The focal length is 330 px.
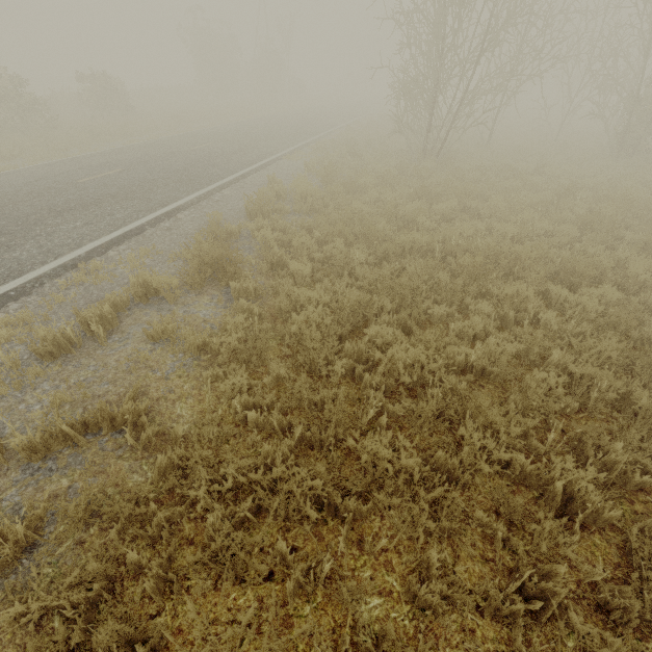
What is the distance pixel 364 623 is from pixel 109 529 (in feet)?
6.91

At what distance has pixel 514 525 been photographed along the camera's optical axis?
305cm

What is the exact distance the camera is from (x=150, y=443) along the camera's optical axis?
11.6 feet

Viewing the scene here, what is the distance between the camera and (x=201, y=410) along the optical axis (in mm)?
3958

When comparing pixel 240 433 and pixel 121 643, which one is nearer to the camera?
pixel 121 643

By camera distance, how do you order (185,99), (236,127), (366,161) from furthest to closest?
1. (185,99)
2. (236,127)
3. (366,161)

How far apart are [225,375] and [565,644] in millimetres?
4016

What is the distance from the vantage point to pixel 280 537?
9.50 ft

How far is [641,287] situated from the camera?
20.7 ft

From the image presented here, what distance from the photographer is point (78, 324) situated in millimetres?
4934

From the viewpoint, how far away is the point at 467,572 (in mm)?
2752

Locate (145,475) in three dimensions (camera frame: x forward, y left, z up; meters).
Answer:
(3.28, 1.79, -1.48)

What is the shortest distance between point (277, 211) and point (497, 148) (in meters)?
14.8

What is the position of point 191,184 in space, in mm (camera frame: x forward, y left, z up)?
(10402, 4187, 4408)

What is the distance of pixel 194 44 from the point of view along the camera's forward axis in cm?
3320

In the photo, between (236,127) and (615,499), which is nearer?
(615,499)

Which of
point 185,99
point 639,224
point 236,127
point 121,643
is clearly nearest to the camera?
point 121,643

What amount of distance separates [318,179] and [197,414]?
9.64m

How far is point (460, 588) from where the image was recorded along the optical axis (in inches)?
105

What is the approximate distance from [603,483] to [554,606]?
1677 millimetres

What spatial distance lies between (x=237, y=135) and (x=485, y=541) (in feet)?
66.0

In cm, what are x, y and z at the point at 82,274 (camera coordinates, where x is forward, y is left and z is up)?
(612, 448, 96)

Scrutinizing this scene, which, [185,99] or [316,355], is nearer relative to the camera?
[316,355]
